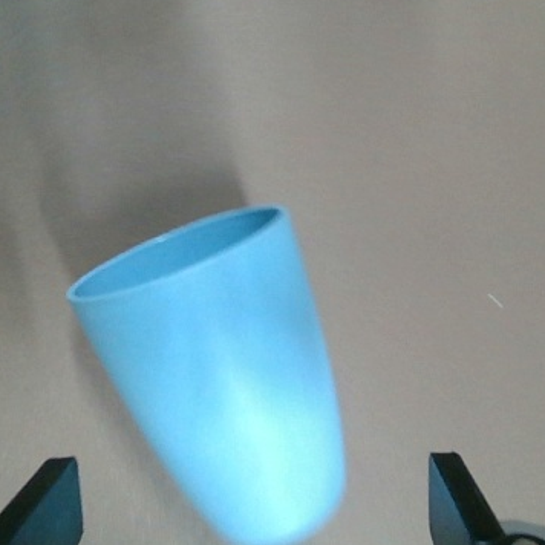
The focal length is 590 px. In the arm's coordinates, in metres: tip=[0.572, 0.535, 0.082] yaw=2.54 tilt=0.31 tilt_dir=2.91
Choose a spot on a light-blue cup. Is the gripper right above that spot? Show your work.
Light-blue cup: at (201, 323)
Going straight down, the gripper lands at: (241, 442)
Offset right in the image ≈ -0.013 m
Offset up in the image ≈ 0.038 m
Image right, in the arm's axes = (cos(yaw), sin(yaw)) = (cos(2.54), sin(2.54)) = (-0.824, 0.566)
Image up, in the arm's axes = (-sin(yaw), cos(yaw)) = (-0.566, -0.824)
Move = offset right × image right + offset up × image up = -0.013 × (-0.824, 0.566) + 0.038 × (-0.566, -0.824) = (-0.011, -0.039) m
Goal = tip + move = (0.572, 0.535) + (-0.011, -0.039) = (0.561, 0.496) m
Length of the move = √((-0.011)² + (-0.039)²) = 0.041 m
Lined up (within 0.02 m)? 0.041 ≥ 0.02, so no
